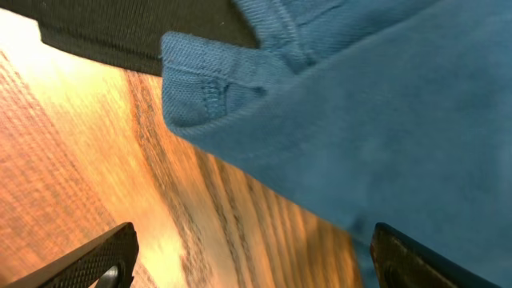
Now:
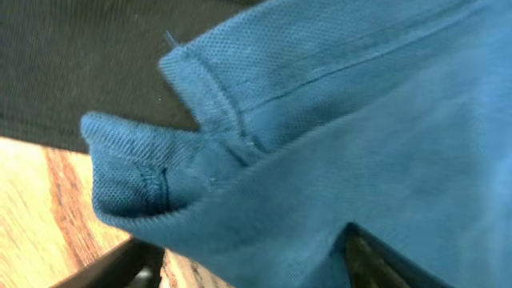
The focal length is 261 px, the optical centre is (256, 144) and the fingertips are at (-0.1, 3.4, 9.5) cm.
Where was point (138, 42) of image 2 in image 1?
out of view
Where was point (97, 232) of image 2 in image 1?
[168, 149]
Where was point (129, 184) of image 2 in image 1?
[195, 98]
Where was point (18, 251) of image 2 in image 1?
[108, 165]
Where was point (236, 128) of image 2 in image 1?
[296, 39]
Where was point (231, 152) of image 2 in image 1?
[289, 65]
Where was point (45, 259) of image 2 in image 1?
[128, 172]
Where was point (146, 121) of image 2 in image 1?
[214, 39]
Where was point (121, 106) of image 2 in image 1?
[191, 30]
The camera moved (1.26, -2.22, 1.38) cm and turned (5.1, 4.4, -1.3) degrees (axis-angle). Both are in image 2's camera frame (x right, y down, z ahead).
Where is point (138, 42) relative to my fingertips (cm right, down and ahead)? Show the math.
In image 1: out of view, so can't triangulate
Estimated depth: about 7.7 cm
Right of the camera = (x - centre x) * depth / focal length = (138 - 256) * 7.7 / 261 = -3.5 cm
Down from the camera = (y - centre y) * depth / focal length = (42 - 144) * 7.7 / 261 = -3.0 cm
From the fingertips = (right, down, depth) - fingertips = (-3.5, -3.0, 7.7) - (-0.1, 3.4, 9.5) = (-3.4, -6.4, -1.8) cm
Between the fingers? no
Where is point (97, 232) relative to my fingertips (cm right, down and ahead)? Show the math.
In image 1: (168, 149)
Lens distortion: small
Without the rotation = (168, 149) rotated by (-5.1, -4.4, 1.3) degrees = (144, 171)
Shift in y = 171 - 232 = -61 px
Pixels from centre = 171 - 144 = 27 px
Depth = (focal length * move down - pixels from centre * move ahead) / shift = (261 * (-2.22) - 27 * 1.38) / (-61) = (-579.42 - 37.26) / (-61) = -616.68 / (-61) = 10.1 cm
Right of the camera = (x - centre x) * depth / focal length = (97 - 256) * 10.1 / 261 = -6.2 cm
Down from the camera = (y - centre y) * depth / focal length = (232 - 144) * 10.1 / 261 = 3.4 cm
From the fingertips = (right, down, depth) - fingertips = (-6.2, 3.4, 10.1) - (-0.1, 3.4, 9.5) = (-6.1, 0.0, 0.6) cm
Between the fingers? no
